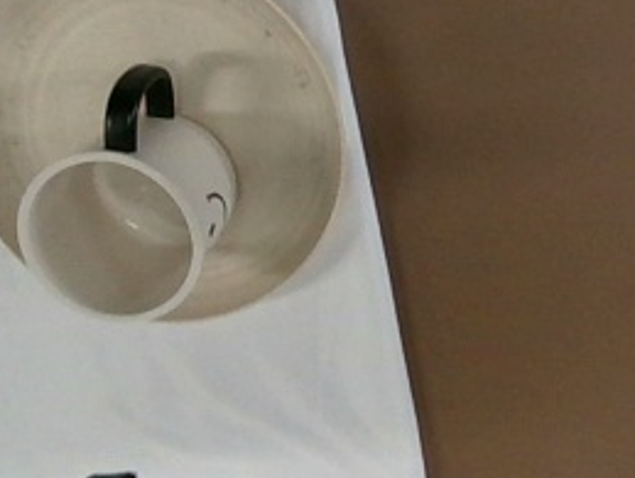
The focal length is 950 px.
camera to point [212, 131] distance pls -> 569 mm
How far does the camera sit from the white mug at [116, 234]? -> 593 mm
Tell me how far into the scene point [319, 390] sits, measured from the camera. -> 630 mm
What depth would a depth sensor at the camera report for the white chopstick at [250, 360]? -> not found
